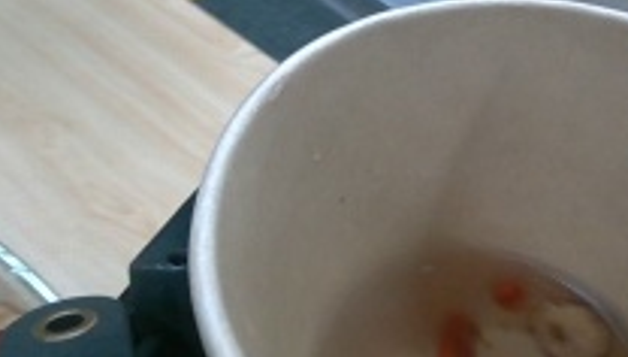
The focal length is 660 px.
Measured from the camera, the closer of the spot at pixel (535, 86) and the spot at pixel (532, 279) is the spot at pixel (535, 86).
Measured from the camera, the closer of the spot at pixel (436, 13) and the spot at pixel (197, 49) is the spot at pixel (436, 13).
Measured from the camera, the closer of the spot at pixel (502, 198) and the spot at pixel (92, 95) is the spot at pixel (502, 198).
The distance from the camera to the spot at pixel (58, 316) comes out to 2.9 inches.
